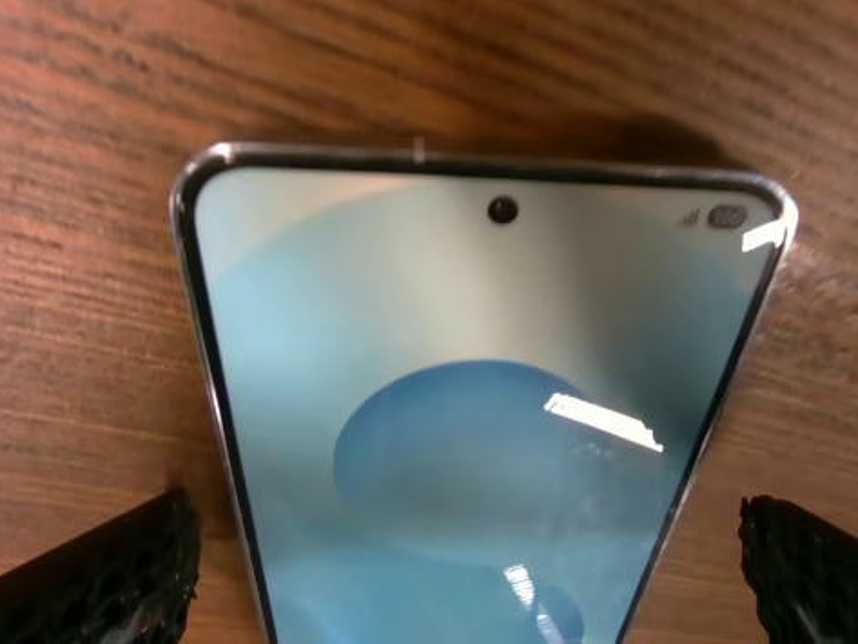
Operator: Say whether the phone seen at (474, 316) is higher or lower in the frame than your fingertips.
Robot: In the frame, the phone seen at (474, 316) appears higher than the fingertips.
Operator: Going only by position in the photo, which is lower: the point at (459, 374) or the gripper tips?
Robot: The gripper tips are lower in the photo.
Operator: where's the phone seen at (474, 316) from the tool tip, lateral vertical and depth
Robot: In gripper coordinates, the offset from the fingertips to the phone seen at (474, 316) is 0.000 meters left, 0.039 meters up and 0.002 meters back.
